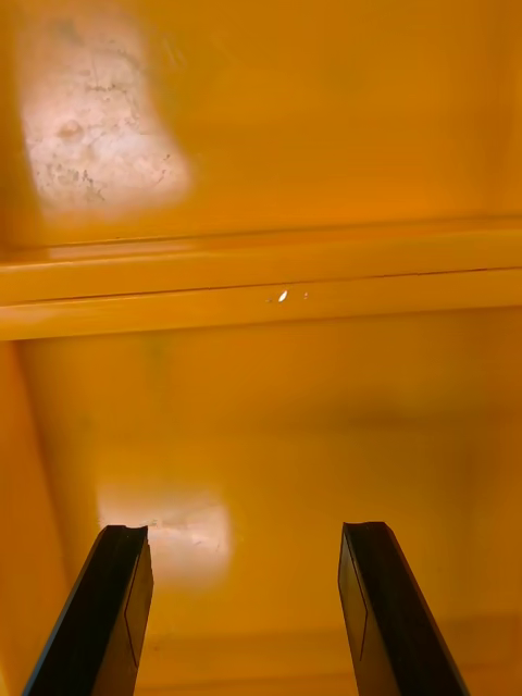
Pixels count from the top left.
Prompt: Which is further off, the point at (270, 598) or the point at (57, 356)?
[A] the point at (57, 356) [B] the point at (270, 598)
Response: B

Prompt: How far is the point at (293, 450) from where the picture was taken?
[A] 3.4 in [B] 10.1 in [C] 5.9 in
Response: B

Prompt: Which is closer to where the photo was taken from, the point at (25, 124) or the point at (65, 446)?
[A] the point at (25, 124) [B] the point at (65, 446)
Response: A

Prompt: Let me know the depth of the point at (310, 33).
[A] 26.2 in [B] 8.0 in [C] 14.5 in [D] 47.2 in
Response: B

